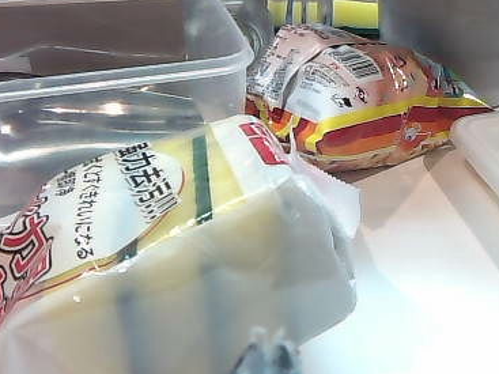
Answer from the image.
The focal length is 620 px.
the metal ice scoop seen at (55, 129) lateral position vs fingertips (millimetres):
left: 126
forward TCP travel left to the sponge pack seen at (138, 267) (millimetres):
92
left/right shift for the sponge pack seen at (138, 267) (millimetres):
left: 56
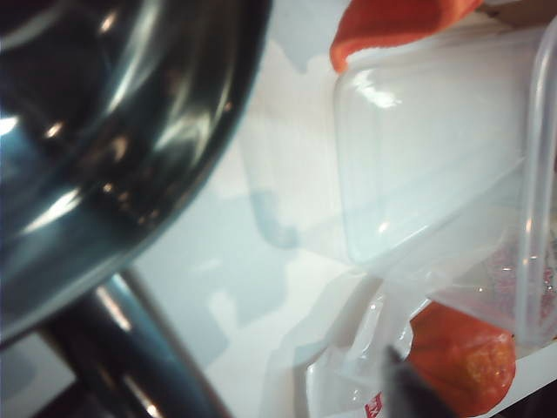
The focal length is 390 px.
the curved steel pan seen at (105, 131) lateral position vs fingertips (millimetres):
left: 55
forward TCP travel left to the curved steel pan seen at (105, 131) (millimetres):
71
